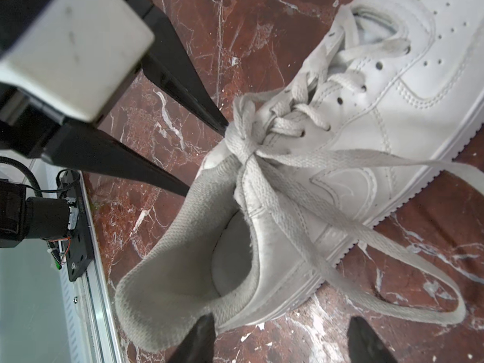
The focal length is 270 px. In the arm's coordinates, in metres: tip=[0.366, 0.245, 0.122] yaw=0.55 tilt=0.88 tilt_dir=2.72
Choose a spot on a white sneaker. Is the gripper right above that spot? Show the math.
White sneaker: at (390, 96)
Spot straight below the gripper: (366, 283)
Gap right in the picture ~ 0.038 m
Gap up in the picture ~ 0.095 m
Picture right, in the arm's axes = (cos(yaw), sin(yaw)) = (cos(0.55), sin(0.55)) = (0.853, 0.523)
Picture up, in the arm's axes = (-sin(yaw), cos(yaw)) = (-0.523, 0.853)
Move = gap right * picture right + gap up * picture up = 0.038 * (0.853, 0.523) + 0.095 * (-0.523, 0.853) = (-0.017, 0.101) m
New position = tip + move = (0.366, 0.245) + (-0.017, 0.101) = (0.349, 0.346) m
Length of the move = sqrt((-0.017)**2 + 0.101**2) = 0.102 m
Lined up (within 0.02 m)? 0.102 >= 0.02, so no
